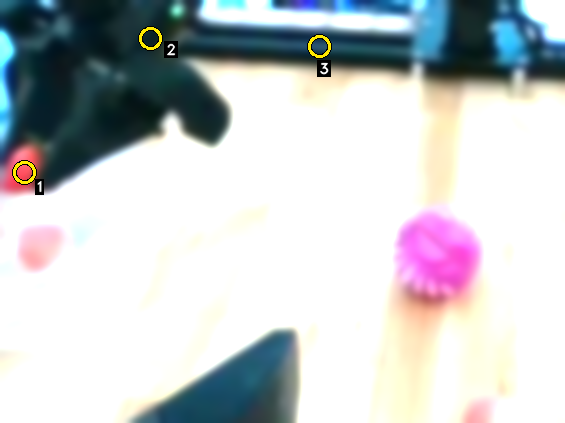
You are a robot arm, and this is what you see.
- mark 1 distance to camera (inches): 16.3
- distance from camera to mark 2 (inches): 15.9
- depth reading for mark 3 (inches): 28.7
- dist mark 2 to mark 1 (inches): 4.4
